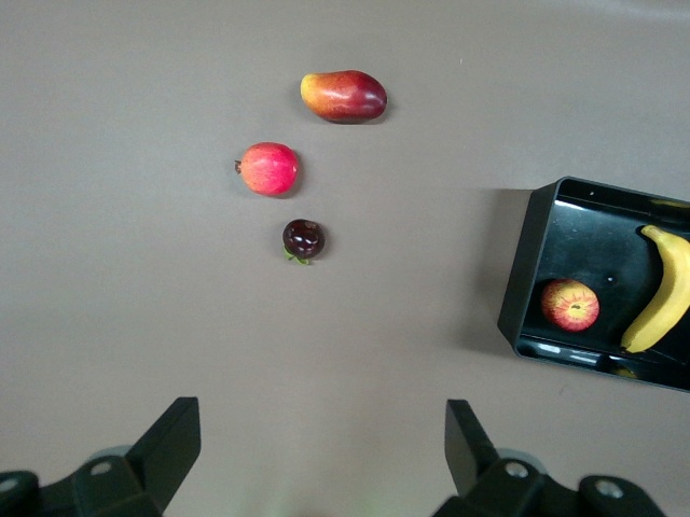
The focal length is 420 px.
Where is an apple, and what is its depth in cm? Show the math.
Position in the image: (568, 302)
Opposite edges: (558, 327), (580, 282)
Apparent span = √((580 − 558)² + (327 − 282)²) = 50 px
Physical span ≈ 6.9 cm
Depth = focal length × physical span ÷ apparent span = 420 × 6.9 ÷ 50 = 58.0 cm
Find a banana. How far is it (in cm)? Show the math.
Position in the image: (670, 304)
Opposite edges: (651, 347), (671, 234)
Apparent span = √((671 − 651)² + (347 − 234)²) = 115 px
Physical span ≈ 16.8 cm
Depth = focal length × physical span ÷ apparent span = 420 × 16.8 ÷ 115 = 61.4 cm
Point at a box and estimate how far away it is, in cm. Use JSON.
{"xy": [580, 234], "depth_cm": 62.9}
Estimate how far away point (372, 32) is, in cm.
60.3
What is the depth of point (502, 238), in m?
0.634
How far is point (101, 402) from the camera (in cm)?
68.8
